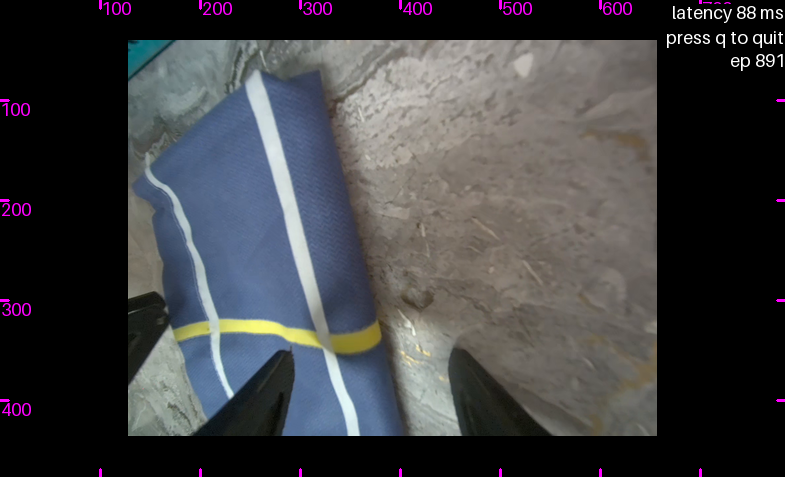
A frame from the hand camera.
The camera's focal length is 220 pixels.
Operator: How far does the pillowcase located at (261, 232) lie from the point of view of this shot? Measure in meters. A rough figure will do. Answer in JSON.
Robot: {"estimate_m": 0.10}
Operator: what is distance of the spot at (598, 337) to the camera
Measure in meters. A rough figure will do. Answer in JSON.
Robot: {"estimate_m": 0.08}
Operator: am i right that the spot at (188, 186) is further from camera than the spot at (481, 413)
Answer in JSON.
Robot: {"estimate": true}
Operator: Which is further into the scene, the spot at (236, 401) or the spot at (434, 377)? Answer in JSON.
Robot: {"estimate": "spot at (434, 377)"}
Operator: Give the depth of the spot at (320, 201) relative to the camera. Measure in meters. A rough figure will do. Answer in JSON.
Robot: {"estimate_m": 0.09}
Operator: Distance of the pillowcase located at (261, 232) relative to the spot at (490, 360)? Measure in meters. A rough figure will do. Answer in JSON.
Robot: {"estimate_m": 0.11}
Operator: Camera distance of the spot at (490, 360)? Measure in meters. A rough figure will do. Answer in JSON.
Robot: {"estimate_m": 0.10}
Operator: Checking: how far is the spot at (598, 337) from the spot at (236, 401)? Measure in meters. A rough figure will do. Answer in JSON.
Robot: {"estimate_m": 0.12}
